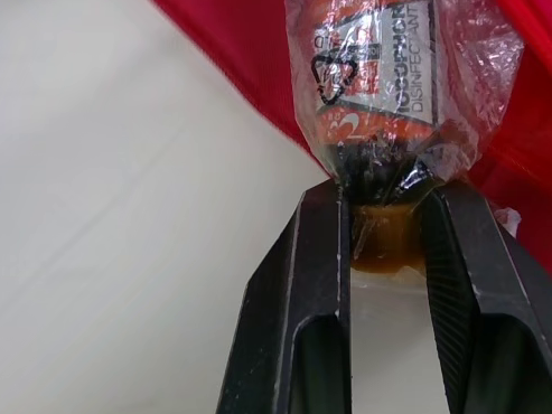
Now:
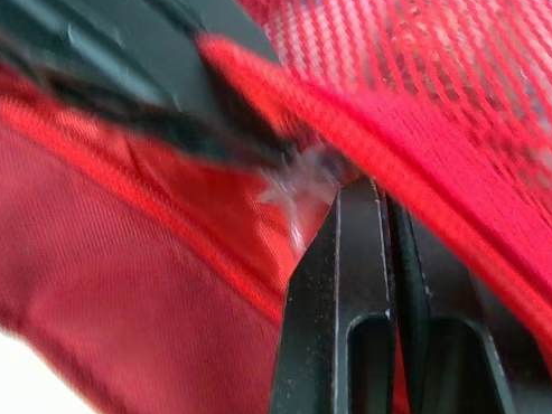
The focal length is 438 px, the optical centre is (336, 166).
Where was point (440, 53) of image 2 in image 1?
out of view
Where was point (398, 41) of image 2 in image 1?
out of view
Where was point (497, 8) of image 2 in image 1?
out of view
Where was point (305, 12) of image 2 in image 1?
out of view
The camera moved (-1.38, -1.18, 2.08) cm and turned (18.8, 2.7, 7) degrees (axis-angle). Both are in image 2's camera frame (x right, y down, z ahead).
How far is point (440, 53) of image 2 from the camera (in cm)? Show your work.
Match in image 1: out of view, so can't triangulate
Estimated depth ≈ 10.5 cm
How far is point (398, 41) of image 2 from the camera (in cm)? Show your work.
Match in image 1: out of view, so can't triangulate
Estimated depth ≈ 10.5 cm
